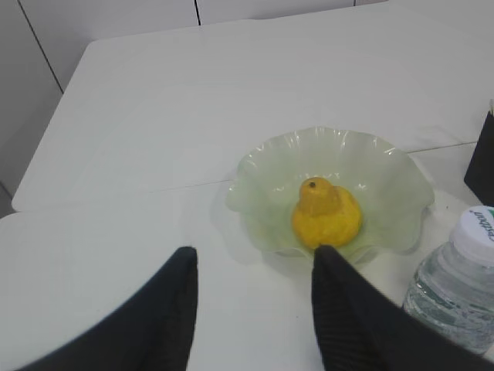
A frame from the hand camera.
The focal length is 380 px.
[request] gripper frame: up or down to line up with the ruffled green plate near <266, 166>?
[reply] down
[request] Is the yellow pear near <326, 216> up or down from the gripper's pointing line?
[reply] down
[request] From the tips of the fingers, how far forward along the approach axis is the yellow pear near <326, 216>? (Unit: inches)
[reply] 9.5 in
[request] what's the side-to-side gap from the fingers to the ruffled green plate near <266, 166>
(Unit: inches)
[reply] right: 0.8 in
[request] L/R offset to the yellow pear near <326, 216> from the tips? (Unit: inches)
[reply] right: 3.0 in
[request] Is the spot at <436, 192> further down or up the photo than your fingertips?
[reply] up
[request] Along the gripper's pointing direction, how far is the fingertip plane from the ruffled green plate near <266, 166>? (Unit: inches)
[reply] 13.9 in
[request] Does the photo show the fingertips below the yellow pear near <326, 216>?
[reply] yes
